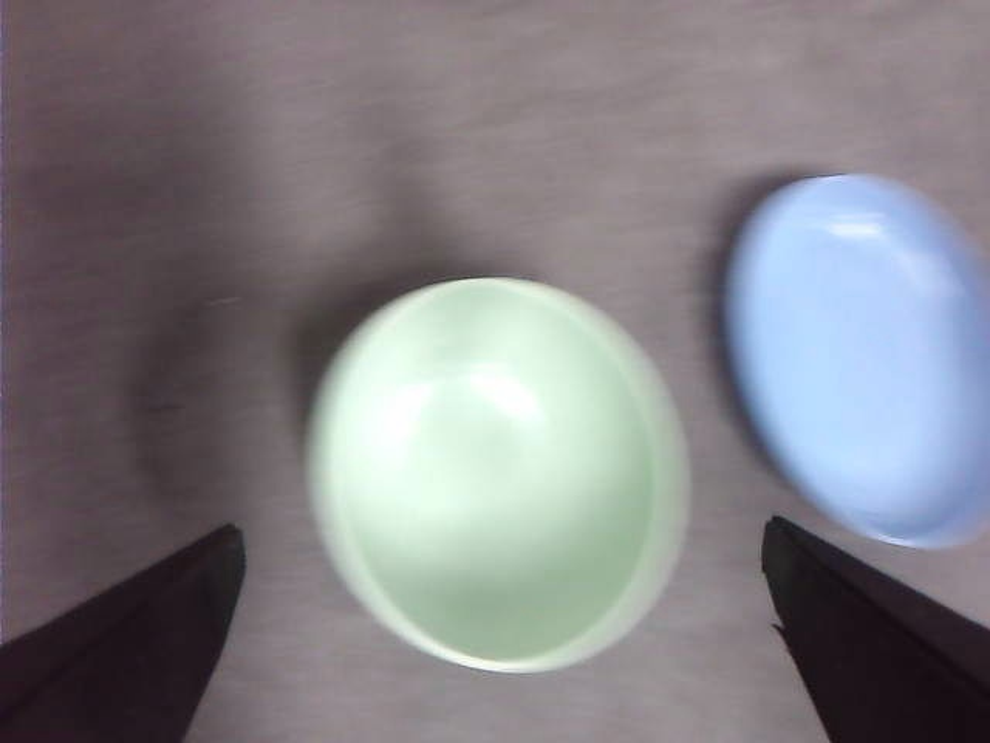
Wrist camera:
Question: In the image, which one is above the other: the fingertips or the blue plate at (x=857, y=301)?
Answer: the blue plate at (x=857, y=301)

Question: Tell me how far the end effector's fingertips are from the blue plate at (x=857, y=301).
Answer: roughly 345 millimetres

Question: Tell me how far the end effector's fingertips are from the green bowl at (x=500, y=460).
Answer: roughly 187 millimetres

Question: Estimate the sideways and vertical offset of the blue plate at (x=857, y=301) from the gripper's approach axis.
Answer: 197 millimetres to the right / 31 millimetres down

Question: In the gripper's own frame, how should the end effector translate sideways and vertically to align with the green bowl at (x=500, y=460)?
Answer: 4 millimetres to the left / 74 millimetres down

